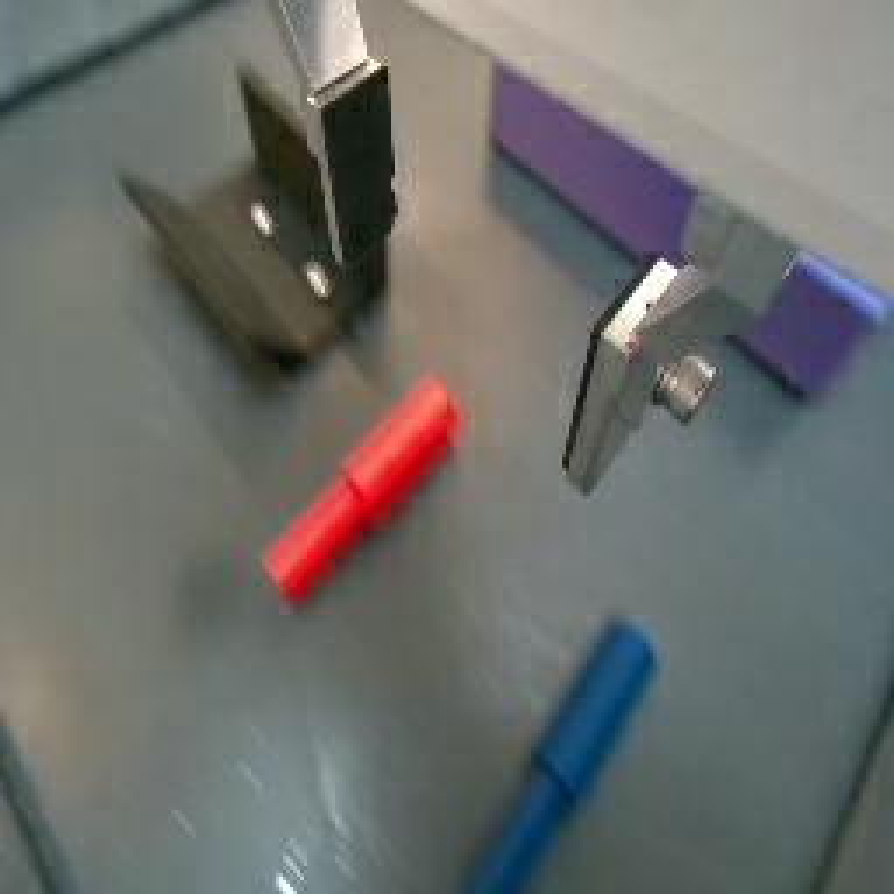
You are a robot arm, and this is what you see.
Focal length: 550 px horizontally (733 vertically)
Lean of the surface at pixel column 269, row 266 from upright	89°
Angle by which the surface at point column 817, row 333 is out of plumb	1°
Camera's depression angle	58°
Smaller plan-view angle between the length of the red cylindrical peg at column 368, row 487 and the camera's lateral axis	44°
